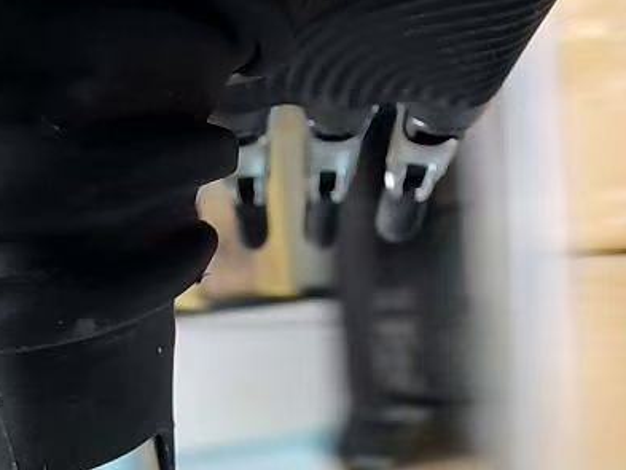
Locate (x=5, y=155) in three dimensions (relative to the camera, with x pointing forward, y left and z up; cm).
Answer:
(4.7, 3.1, 0.8)

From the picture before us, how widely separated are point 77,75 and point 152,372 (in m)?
0.042

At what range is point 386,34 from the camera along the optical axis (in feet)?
0.275

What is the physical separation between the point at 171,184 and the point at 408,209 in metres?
0.125

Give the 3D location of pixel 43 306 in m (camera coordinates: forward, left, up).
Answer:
(0.051, 0.031, -0.008)

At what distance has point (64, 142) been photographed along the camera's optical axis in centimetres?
5.0

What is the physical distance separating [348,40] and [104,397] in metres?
0.067

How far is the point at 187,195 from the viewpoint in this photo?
6.8 cm

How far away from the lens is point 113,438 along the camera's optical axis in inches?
2.60

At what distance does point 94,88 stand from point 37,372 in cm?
3.5

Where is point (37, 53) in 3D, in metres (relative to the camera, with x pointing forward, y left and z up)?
(0.046, 0.026, 0.017)

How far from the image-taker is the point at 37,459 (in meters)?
0.060

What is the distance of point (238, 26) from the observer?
0.212 feet

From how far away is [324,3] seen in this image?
0.073 metres

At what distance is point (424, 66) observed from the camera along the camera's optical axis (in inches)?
3.73

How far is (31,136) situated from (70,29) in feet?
0.036

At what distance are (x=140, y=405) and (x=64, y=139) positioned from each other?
0.040 metres

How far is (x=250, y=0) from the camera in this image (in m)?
0.062
